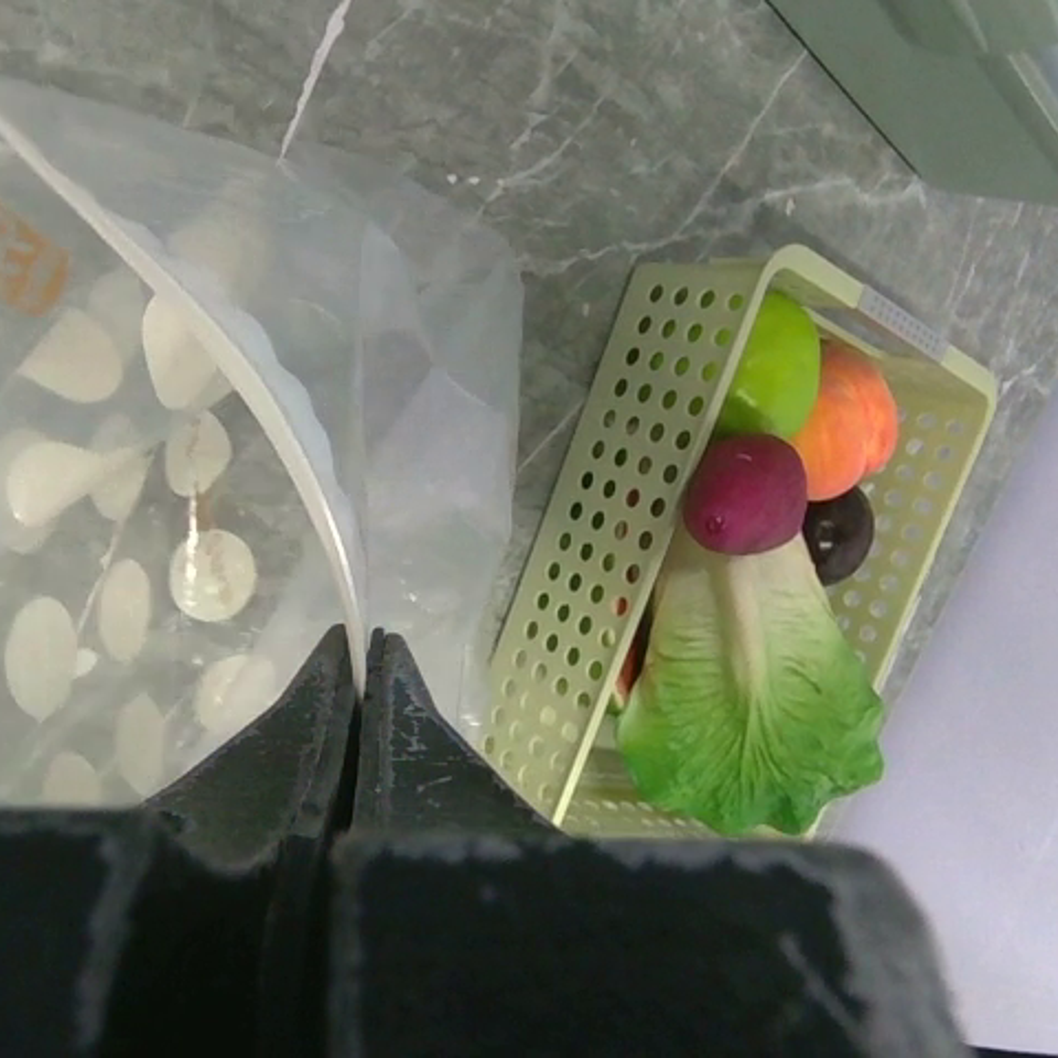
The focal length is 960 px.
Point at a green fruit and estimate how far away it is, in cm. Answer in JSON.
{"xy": [779, 369], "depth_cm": 40.0}
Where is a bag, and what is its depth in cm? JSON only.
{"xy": [71, 391], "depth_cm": 32.9}
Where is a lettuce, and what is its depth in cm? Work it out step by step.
Position in the image: (752, 706)
Endpoints: (641, 678), (874, 692)
Size in pixels = √((874 - 641)² + (692 - 678)²) = 233 px
Real size ≈ 11.0 cm
Distance from the camera = focal length × real size / size in pixels = 960 × 11.0 / 233 = 45.3 cm
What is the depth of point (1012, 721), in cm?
69.6
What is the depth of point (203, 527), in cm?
37.3
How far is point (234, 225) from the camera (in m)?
0.34
